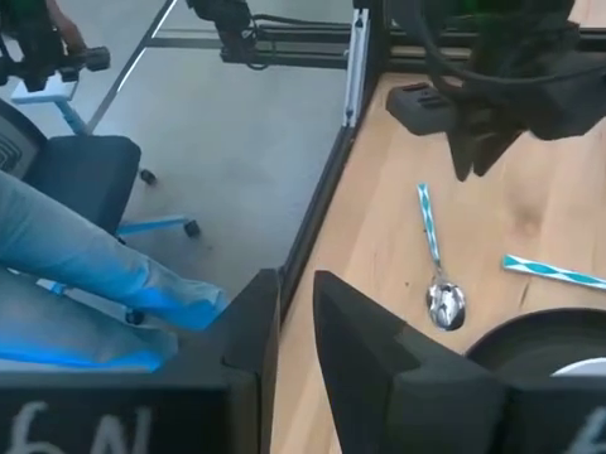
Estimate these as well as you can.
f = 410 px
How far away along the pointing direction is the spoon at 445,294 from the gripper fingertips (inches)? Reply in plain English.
The along-axis distance from the fingertips to the spoon at 445,294 works out to 11.6 in.
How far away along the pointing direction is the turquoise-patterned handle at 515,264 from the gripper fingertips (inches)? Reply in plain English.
The along-axis distance from the fingertips to the turquoise-patterned handle at 515,264 works out to 11.7 in.
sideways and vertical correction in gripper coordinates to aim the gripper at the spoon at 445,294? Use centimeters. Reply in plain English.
Aligning the claw with the spoon at 445,294 in the tool frame takes 19.0 cm to the right and 17.0 cm down.
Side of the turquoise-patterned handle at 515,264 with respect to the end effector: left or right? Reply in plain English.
Relative to the end effector, the turquoise-patterned handle at 515,264 falls on the right.
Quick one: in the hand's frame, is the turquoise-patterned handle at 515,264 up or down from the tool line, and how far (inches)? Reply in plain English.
The gripper's vertical error to the turquoise-patterned handle at 515,264, expressed in its own frame, is 5.3 in down.
